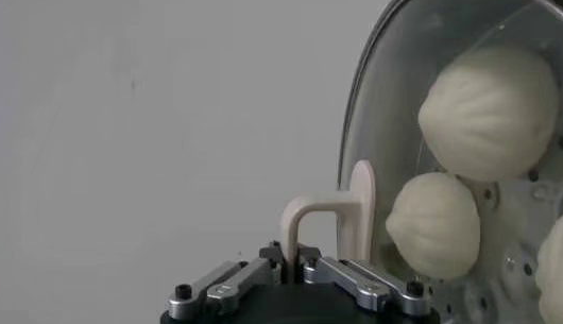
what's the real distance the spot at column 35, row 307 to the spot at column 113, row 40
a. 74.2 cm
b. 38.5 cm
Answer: b
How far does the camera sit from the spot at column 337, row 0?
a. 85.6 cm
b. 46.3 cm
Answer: b
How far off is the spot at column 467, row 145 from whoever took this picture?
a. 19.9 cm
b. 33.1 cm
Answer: a
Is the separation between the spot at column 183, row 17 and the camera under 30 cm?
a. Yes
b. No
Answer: b
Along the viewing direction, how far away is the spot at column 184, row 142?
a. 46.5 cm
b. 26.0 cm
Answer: a
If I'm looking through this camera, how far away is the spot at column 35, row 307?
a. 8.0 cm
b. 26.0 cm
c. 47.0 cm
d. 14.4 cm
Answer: c
